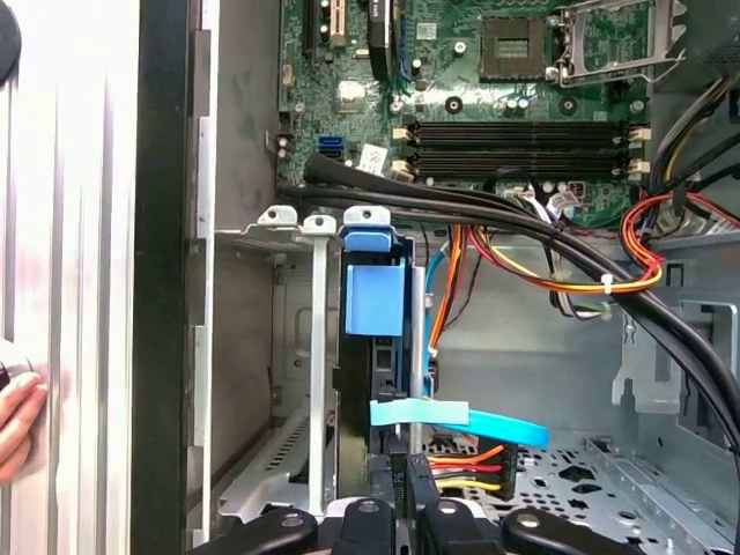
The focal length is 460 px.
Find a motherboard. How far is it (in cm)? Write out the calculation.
Location: (433, 93)
Edges: (280, 99), (646, 116)
Size in pixels = √((646 - 280)² + (116 - 99)²) = 366 px
True size ≈ 24.4 cm
Distance from the camera = focal length × true size / size in pixels = 460 × 24.4 / 366 = 30.7 cm
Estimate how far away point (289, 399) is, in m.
0.33
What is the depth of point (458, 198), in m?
0.24
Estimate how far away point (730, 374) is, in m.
0.19
